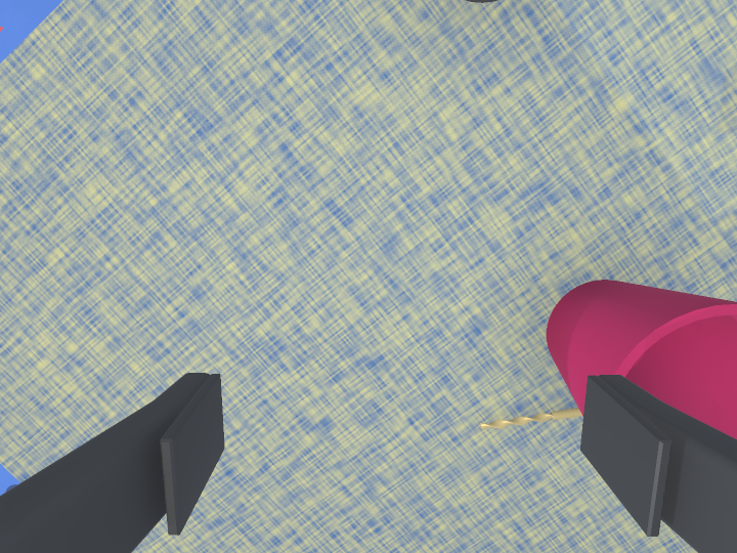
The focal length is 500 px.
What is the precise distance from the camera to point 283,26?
0.192m

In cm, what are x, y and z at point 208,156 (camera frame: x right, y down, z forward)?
(-6.5, -4.9, 20.2)

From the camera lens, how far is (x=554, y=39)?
0.191 meters

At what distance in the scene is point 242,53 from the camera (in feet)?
0.637

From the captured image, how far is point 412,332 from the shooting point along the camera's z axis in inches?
8.49

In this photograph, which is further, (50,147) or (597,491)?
(597,491)

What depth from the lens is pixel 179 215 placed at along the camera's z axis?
208mm

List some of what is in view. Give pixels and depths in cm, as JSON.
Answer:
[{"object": "cup", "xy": [635, 322], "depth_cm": 14.6}]

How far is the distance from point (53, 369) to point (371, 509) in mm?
159

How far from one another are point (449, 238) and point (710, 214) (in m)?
0.107

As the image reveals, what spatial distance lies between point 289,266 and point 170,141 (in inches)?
2.74

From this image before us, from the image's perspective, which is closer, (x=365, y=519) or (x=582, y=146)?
(x=582, y=146)

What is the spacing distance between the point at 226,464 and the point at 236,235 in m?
0.108

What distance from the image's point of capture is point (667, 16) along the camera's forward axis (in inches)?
7.40

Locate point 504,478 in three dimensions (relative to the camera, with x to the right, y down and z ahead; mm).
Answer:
(63, 94, 229)

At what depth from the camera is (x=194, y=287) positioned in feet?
0.701

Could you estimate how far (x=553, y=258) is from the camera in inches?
8.18
